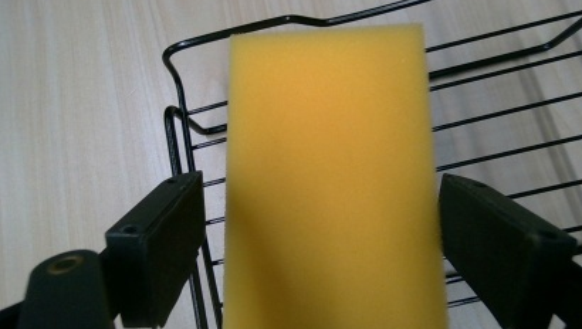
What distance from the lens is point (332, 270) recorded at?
3.63 inches

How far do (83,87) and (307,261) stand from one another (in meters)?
0.19

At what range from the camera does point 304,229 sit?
9.5 cm

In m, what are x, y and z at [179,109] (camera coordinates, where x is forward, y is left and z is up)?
(0.144, 0.052, 0.026)

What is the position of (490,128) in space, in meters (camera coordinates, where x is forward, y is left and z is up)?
(0.164, -0.106, 0.019)

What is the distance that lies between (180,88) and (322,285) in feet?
0.36

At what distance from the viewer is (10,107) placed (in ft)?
0.64

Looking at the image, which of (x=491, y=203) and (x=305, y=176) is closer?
(x=491, y=203)

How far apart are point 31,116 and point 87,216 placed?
7.6 cm

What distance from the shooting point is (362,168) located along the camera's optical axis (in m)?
0.10

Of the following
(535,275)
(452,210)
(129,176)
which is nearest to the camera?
(535,275)

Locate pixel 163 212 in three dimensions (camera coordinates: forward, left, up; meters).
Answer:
(0.072, 0.030, -0.011)

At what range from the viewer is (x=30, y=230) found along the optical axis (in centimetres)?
18.0

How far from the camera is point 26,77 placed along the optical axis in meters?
0.20

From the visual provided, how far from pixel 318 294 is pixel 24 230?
18.9 cm

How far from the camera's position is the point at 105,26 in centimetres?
19.9

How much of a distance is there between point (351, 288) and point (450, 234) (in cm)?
3.2

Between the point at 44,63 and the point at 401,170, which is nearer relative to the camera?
the point at 401,170

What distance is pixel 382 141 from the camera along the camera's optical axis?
0.321 ft

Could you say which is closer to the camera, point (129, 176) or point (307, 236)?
point (307, 236)

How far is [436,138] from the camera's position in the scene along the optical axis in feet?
0.54

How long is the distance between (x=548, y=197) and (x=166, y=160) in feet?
0.68

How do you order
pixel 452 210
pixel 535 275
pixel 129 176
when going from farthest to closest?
pixel 129 176, pixel 452 210, pixel 535 275
